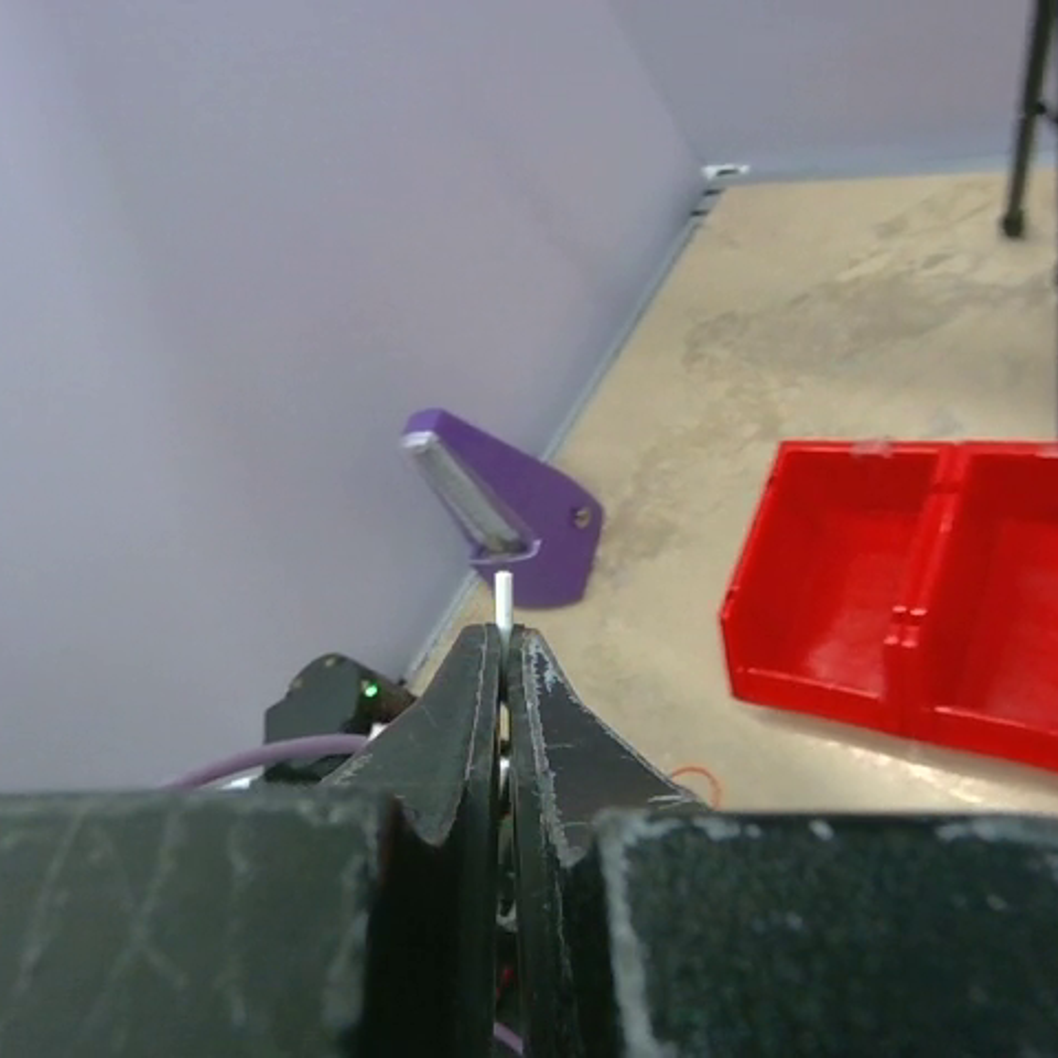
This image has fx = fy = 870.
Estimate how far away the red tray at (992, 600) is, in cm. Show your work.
Real span ≈ 18.0 cm
Edges: (961, 446), (961, 748)
Span in the image = 748 − 446 = 302 px
Depth = focal length × real span ÷ span in the image = 870 × 18.0 ÷ 302 = 51.9 cm
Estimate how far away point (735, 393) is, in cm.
77.8
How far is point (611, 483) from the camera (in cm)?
81.6
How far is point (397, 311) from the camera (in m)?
0.803
